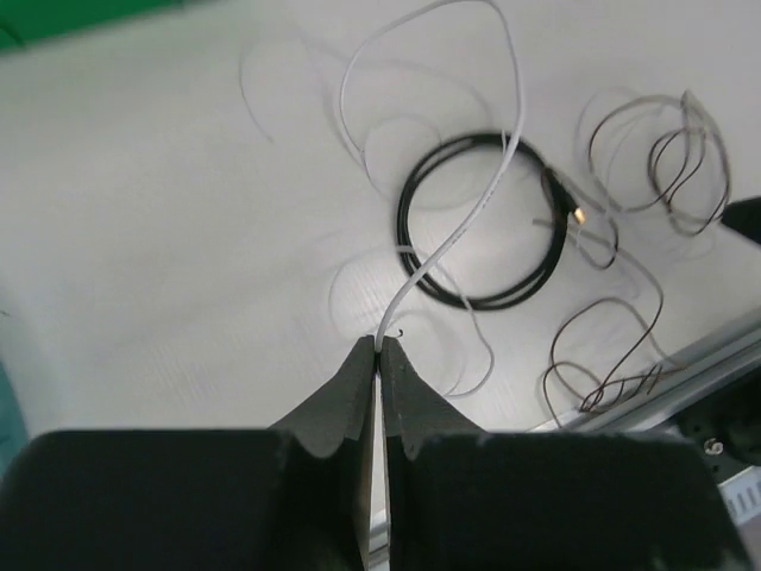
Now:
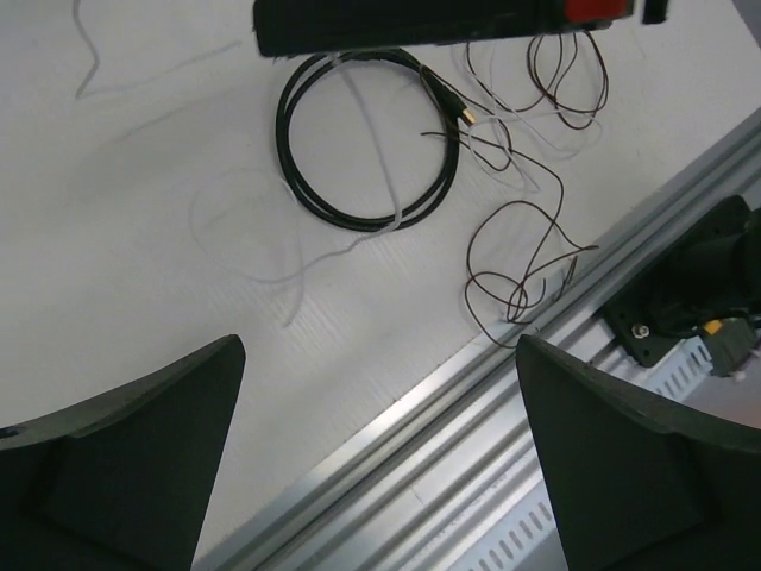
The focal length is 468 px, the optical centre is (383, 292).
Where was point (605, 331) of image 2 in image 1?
[678, 438]
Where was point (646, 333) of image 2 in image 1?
[718, 450]
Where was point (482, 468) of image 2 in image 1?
hidden
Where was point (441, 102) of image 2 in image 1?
[556, 198]
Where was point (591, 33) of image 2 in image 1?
[721, 142]
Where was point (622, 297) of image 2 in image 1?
[700, 411]
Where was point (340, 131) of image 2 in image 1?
[457, 211]
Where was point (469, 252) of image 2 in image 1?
[555, 341]
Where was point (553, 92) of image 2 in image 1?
[670, 196]
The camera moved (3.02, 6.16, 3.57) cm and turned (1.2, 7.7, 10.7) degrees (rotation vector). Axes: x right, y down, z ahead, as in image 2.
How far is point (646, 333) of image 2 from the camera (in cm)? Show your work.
Same point in image 1: (718, 450)
Lens distortion: small
Without the rotation = (718, 450) rotated by (-1.2, -7.7, -10.7) degrees = (654, 393)
Shift in y = 393 − 333 = 60 px
Pixels from centre = 393 − 292 = 101 px
Depth = (focal length × move down − pixels from centre × move ahead) / shift = (468 × 6.16 − 101 × 3.57) / 60 = (2882.88 − 360.57) / 60 = 2522.31 / 60 = 42.0 cm
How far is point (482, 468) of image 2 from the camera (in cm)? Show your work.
Same point in image 1: hidden, so can't triangulate
Depth by eye ≈ 37.2 cm
